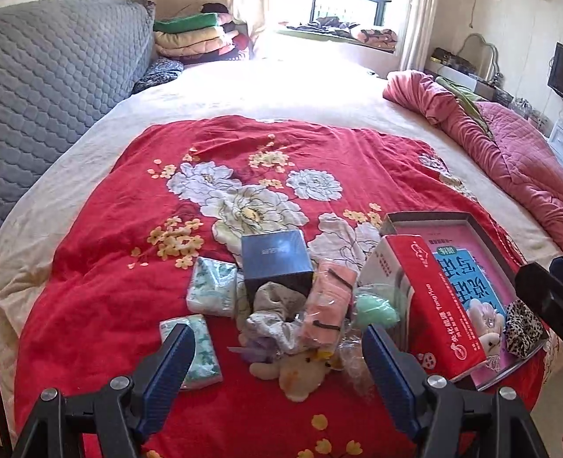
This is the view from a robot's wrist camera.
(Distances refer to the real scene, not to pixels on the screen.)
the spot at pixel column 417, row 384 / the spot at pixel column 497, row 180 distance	93.2 cm.
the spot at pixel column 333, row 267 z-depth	28.6 cm.
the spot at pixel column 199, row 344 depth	25.1 cm.
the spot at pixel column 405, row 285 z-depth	25.4 cm.
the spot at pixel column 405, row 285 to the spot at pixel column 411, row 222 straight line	22.1 cm.
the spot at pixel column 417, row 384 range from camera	6.8 cm.
